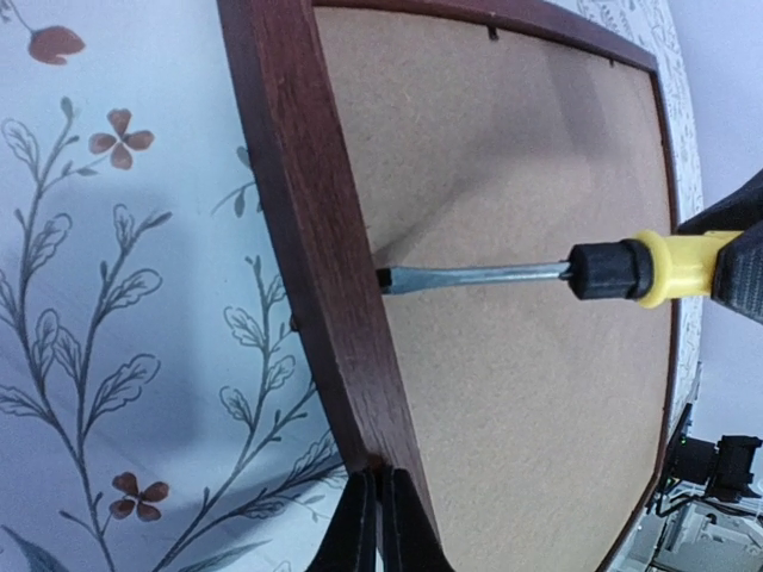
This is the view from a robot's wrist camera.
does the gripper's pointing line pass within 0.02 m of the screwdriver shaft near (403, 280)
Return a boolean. false
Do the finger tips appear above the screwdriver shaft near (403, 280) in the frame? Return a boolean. false
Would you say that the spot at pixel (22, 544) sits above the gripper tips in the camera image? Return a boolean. false
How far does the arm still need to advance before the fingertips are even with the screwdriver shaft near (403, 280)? ~2.3 cm
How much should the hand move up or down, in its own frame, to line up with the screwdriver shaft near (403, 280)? 4.6 cm up
